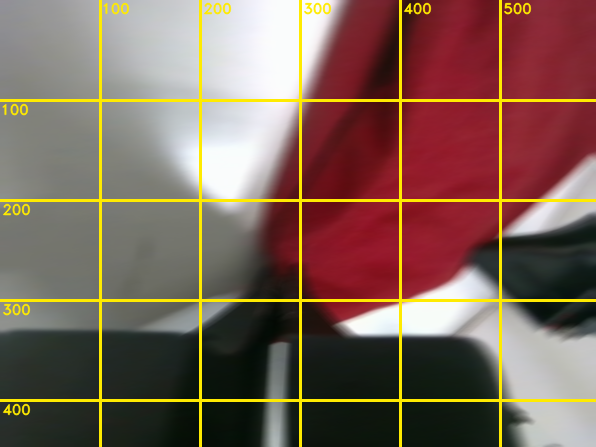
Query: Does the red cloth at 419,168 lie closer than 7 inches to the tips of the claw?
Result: Yes
